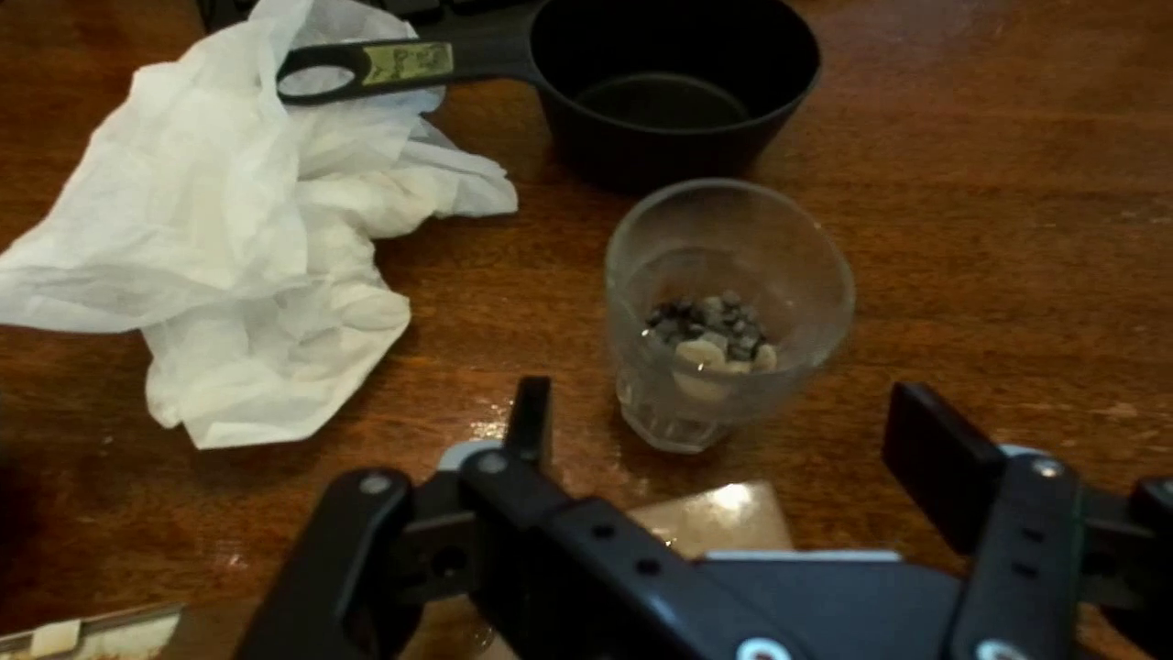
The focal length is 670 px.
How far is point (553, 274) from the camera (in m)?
0.210
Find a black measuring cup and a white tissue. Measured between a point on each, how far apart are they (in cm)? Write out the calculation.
Black measuring cup: pixel (674, 79), depth ~ 25.3 cm
White tissue: pixel (234, 193), depth ~ 16.4 cm
Offset across the image ~ 13.3 cm
Depth offset = 25.3 - 16.4 = 8.9 cm
Distance = sqrt(offset across the image**2 + depth offset**2) = sqrt(13.3**2 + 8.9**2) = 16.0 cm
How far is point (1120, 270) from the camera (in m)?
0.226
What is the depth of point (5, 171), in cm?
21.5
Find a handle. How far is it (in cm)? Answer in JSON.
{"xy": [397, 65], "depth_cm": 19.9}
